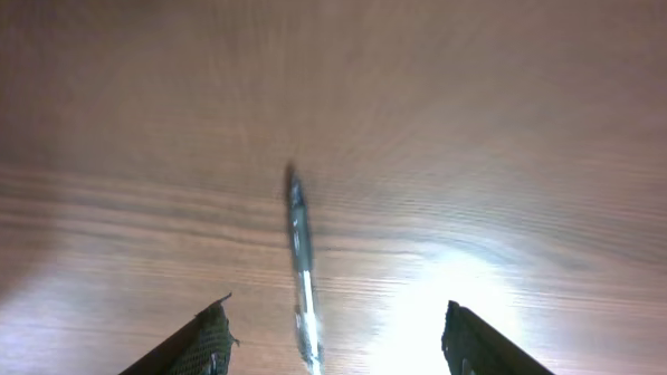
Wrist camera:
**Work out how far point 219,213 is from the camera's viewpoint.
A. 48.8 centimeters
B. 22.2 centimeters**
B. 22.2 centimeters

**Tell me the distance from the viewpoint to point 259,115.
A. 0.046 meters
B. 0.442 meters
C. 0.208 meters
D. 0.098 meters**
C. 0.208 meters

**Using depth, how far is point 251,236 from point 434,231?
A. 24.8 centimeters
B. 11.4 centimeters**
B. 11.4 centimeters

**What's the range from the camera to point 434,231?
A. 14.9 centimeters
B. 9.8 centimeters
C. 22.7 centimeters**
C. 22.7 centimeters

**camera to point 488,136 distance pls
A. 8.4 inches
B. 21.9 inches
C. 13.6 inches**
A. 8.4 inches

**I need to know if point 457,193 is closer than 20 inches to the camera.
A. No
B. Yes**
B. Yes

